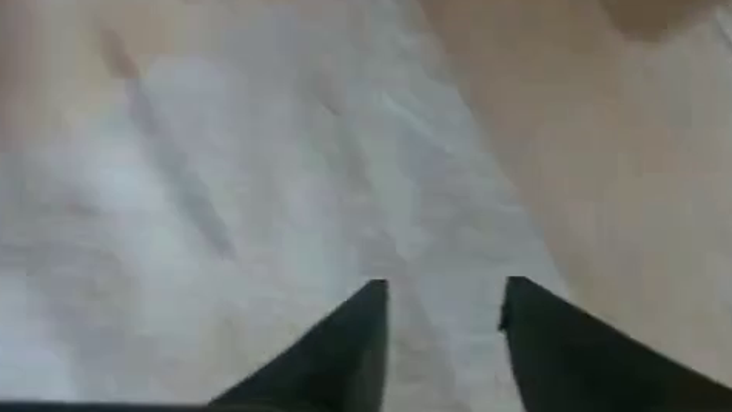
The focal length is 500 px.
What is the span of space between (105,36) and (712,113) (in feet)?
0.739

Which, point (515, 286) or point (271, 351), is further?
point (271, 351)

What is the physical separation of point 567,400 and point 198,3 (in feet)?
0.617

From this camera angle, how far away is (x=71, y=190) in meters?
0.201

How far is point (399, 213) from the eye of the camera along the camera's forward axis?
17.7 centimetres

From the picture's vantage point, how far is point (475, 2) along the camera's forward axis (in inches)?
6.94

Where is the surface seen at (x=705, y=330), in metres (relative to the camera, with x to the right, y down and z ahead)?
(0.111, 0.041, 0.156)

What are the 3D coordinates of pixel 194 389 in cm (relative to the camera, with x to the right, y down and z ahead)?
(-6.2, 6.7, 18.5)

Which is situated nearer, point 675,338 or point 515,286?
point 515,286

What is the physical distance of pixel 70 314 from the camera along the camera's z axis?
197mm

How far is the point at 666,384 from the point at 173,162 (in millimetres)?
177

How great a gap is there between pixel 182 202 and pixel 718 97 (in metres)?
0.192

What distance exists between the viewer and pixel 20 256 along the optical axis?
0.203 m

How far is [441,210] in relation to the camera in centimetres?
17.4

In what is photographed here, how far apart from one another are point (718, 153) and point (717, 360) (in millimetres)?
68

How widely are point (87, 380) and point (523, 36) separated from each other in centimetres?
20.5

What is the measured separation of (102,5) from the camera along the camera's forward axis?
0.668ft

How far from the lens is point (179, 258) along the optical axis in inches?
7.47

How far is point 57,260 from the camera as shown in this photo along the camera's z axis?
20.0 centimetres

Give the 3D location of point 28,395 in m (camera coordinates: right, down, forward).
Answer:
(-0.130, 0.073, 0.199)
